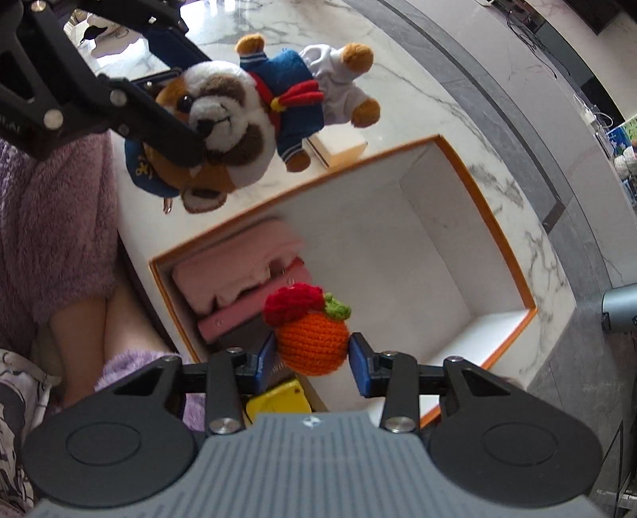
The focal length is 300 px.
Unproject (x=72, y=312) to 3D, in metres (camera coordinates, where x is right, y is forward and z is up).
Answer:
(-0.263, 0.243, -0.046)

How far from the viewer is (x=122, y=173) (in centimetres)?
28.5

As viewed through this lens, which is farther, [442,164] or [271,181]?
[271,181]

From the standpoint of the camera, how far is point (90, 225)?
257mm

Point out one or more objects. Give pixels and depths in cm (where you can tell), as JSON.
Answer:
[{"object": "pink case", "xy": [247, 311]}, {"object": "crocheted orange", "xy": [313, 344], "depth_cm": 11.5}, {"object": "pink folded cloth", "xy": [235, 271]}]

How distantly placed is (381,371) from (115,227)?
32.3 centimetres

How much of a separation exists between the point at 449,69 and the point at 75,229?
4.830ft

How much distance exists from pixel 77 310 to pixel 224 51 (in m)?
0.393

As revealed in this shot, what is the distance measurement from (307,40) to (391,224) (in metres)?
0.333

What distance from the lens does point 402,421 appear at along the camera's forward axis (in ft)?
0.190

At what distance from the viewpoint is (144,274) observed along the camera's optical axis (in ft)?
0.895

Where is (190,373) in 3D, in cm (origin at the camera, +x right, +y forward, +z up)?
(-3.9, 8.3, -3.2)

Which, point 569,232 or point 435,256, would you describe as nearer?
point 435,256

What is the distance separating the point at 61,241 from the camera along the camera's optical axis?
22.2cm

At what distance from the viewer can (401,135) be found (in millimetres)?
351

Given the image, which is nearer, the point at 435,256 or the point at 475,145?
the point at 435,256

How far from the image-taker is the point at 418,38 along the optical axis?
3.499ft

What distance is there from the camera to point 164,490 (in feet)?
0.116
